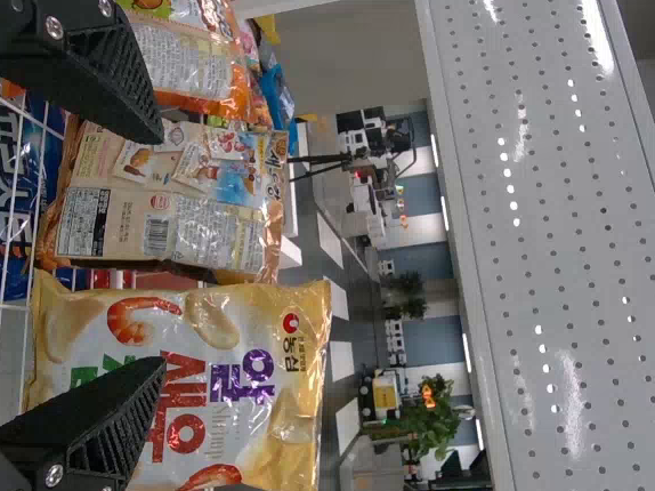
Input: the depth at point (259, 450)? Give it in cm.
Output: 34.1
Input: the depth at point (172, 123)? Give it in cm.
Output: 40.5
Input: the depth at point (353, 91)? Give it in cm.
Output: 237.4
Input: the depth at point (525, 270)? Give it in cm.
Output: 37.4
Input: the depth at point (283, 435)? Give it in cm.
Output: 35.2
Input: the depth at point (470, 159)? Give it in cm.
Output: 40.7
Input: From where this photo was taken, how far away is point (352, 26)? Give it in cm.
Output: 191.6
